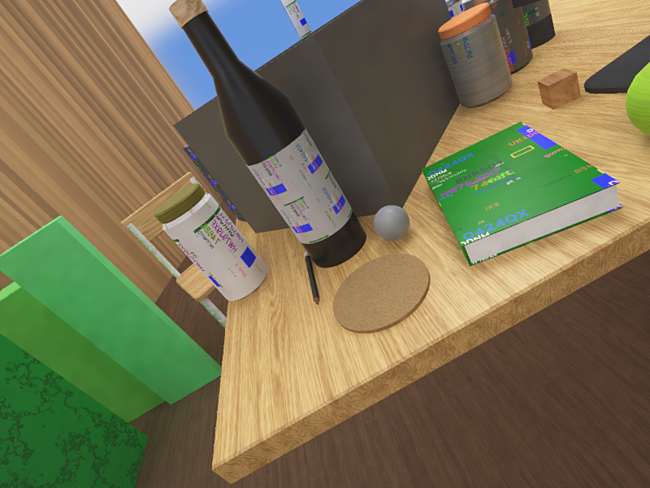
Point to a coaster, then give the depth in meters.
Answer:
[381,293], 0.348 meters

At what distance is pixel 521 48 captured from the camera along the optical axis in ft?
1.950

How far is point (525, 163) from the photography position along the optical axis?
1.168ft

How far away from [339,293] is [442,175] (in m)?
0.183

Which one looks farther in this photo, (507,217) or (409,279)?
(409,279)

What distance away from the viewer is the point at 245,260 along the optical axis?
1.541ft

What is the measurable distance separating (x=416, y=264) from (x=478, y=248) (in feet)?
0.204

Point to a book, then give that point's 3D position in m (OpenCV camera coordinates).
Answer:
[516,192], at (0.173, -0.047, 0.328)

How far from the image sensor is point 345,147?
431mm

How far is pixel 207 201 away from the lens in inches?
17.25

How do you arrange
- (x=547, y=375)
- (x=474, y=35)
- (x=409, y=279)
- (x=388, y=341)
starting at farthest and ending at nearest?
1. (x=547, y=375)
2. (x=474, y=35)
3. (x=409, y=279)
4. (x=388, y=341)

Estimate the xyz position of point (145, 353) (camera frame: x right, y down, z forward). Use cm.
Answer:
(-84.8, 51.7, 171.4)

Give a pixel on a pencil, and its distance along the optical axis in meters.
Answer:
(312, 278), 0.426 meters

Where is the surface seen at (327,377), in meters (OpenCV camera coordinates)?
(0.002, 0.113, 0.306)

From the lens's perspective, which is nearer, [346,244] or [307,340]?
[307,340]

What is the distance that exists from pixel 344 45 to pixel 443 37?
0.241 meters

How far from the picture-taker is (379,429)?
119.5 cm

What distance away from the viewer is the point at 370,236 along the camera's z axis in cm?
44.7

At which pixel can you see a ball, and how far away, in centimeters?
(392, 223), 38.6 centimeters

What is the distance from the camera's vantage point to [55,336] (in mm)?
1652

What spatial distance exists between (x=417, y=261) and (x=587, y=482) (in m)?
0.884
